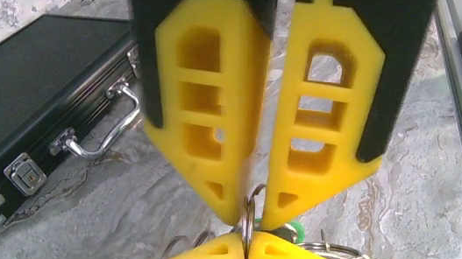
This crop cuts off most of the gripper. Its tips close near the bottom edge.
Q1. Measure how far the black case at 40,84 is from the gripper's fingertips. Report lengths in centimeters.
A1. about 37.7 centimeters

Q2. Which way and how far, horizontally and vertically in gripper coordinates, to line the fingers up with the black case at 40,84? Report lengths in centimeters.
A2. left: 22.8 centimeters, down: 5.3 centimeters

